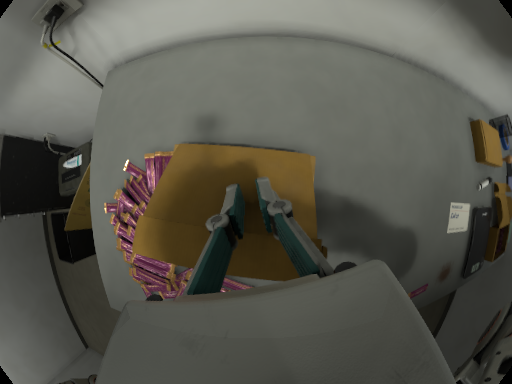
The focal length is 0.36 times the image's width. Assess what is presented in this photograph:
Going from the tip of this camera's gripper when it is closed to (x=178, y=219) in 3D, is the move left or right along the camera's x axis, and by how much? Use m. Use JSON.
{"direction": "left", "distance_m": 0.075}

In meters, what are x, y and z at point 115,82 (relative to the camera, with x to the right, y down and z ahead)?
(-0.342, -0.267, 0.307)

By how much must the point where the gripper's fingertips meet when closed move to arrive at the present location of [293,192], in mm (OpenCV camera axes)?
(47, -6, 34)

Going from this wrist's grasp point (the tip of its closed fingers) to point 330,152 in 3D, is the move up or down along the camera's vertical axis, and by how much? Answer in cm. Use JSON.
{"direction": "up", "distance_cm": 7.3}

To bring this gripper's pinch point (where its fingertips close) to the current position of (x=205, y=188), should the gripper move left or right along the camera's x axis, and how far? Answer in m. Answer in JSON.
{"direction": "left", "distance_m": 0.052}

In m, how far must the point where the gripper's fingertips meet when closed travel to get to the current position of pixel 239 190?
0.014

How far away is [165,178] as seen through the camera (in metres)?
0.214

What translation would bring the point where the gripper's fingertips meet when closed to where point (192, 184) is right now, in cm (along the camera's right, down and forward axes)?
(-6.9, -1.6, 3.7)

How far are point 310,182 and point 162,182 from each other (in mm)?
180

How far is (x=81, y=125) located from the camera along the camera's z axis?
61.1cm

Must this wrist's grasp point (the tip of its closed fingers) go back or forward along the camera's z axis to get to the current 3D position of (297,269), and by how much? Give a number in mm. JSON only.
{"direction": "back", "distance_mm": 76}

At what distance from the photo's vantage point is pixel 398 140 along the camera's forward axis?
283mm

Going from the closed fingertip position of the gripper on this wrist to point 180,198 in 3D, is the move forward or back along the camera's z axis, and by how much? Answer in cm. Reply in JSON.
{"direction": "forward", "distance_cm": 2.5}

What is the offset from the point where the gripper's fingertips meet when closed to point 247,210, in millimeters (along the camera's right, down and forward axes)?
(-4, 12, 19)

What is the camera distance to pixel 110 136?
309 millimetres

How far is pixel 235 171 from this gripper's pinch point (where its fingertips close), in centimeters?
6.3

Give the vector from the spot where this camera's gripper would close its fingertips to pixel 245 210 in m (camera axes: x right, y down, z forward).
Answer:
(-0.006, 0.012, 0.019)

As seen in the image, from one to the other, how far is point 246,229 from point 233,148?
0.395ft

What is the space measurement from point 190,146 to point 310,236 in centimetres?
19.8

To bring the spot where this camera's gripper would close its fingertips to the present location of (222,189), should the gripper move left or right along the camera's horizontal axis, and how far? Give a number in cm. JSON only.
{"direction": "left", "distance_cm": 3.2}
